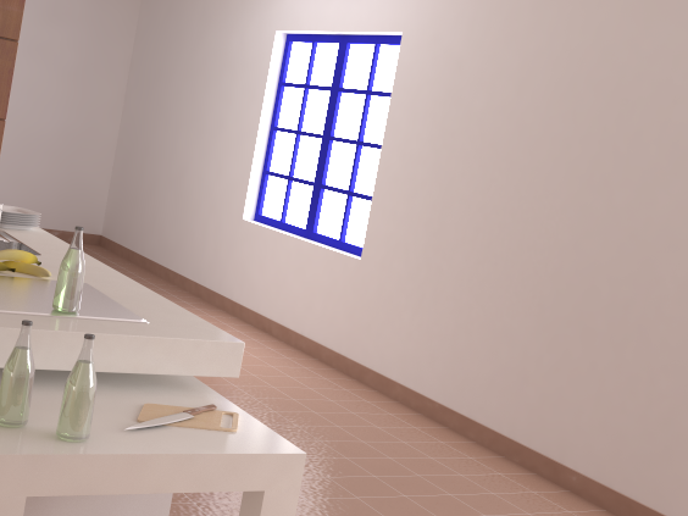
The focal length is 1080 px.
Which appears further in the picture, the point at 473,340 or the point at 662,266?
the point at 473,340

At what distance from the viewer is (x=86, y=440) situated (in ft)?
7.85

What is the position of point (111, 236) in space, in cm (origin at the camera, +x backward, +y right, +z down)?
(-1055, -223, -21)

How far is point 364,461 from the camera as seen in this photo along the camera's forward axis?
4.92 meters

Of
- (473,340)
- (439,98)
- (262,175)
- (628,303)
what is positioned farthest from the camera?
(262,175)

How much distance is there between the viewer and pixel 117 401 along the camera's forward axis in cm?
275

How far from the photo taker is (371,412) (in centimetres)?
586

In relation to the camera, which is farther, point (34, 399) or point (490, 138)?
point (490, 138)

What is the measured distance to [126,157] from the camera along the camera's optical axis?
1044cm

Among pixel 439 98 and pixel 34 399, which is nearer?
pixel 34 399

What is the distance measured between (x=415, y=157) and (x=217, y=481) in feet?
13.4

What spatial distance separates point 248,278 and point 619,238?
12.1ft

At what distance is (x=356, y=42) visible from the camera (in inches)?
286

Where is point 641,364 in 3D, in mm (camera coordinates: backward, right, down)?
(-4737, 1313, 469)

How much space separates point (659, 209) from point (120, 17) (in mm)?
7090

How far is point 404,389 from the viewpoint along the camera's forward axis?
6.21 metres

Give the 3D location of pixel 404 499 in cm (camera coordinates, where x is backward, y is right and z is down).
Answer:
(-447, 25, 99)

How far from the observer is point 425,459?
16.8 ft

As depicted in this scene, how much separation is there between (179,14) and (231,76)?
4.57 ft

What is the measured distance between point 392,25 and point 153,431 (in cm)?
463

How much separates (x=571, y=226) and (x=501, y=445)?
3.84 feet

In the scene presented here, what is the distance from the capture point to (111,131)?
10653 millimetres

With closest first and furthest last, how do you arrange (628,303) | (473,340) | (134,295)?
(134,295) < (628,303) < (473,340)
